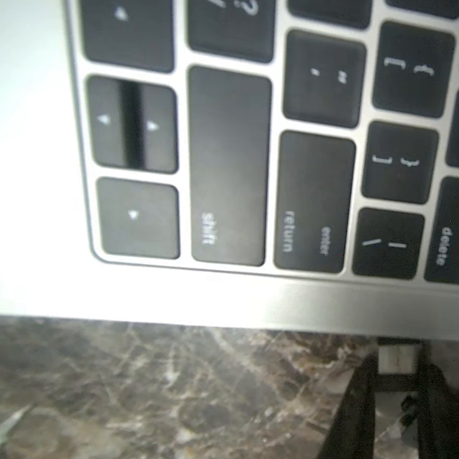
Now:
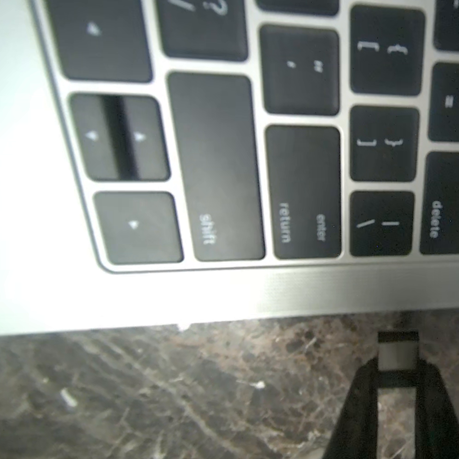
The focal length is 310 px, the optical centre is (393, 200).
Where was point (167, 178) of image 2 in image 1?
moved
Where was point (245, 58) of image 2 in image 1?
moved
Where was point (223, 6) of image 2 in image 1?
moved
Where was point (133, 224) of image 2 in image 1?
moved
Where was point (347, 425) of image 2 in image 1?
on the gripper
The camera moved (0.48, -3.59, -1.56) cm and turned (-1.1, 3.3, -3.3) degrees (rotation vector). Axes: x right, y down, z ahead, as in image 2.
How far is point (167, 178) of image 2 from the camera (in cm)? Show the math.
Same point in image 1: it moved, so can't triangulate
Depth ≈ 6.6 cm
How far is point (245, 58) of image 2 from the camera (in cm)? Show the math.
Same point in image 1: it moved, so can't triangulate
Depth ≈ 6.1 cm
